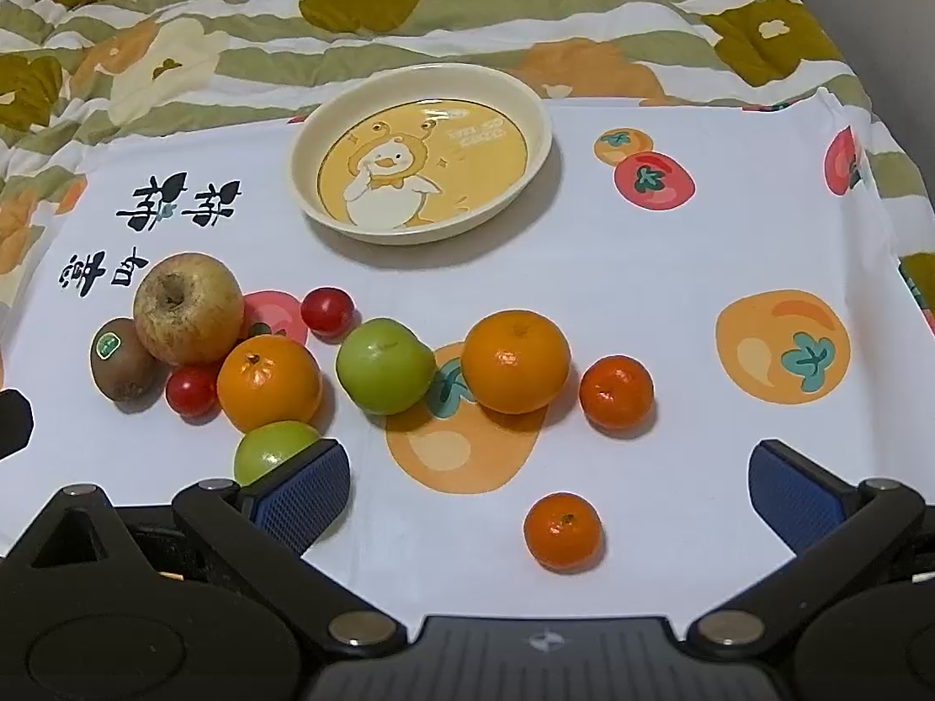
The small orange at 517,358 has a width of 6 centimeters.
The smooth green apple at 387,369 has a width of 5 centimeters.
